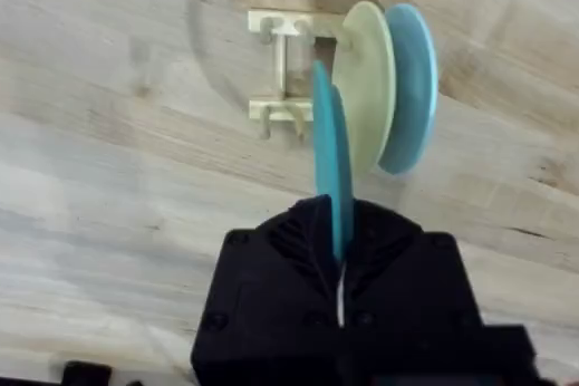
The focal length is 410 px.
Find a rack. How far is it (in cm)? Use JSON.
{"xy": [278, 70], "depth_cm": 32.4}
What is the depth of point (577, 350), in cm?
56.9
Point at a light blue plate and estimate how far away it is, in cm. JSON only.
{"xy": [413, 85], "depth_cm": 25.0}
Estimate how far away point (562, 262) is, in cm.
48.0
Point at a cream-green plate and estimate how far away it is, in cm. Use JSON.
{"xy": [367, 79], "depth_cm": 25.7}
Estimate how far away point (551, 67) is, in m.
0.361
